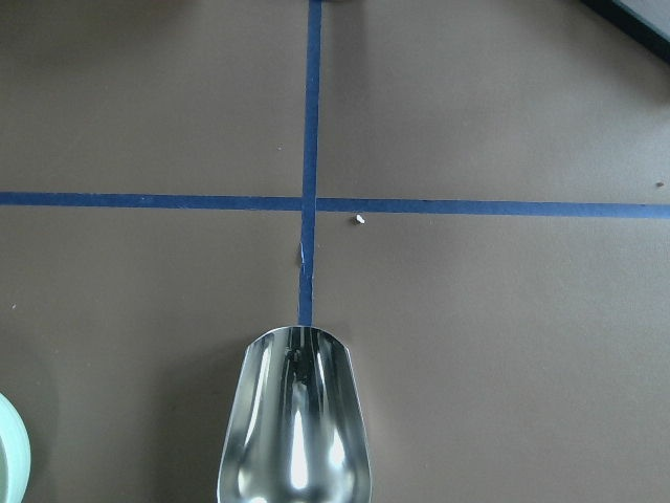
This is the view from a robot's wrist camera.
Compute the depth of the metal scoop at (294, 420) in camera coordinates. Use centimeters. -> I'd estimate 32.4cm.
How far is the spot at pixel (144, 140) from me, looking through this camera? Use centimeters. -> Close to 36.3cm.
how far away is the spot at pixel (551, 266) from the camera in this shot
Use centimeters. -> The camera is 35.5cm from the spot at pixel (551, 266).
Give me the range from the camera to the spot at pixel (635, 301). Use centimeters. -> Estimated at 35.3cm.
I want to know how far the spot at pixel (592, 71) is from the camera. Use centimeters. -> It's about 36.5cm away.
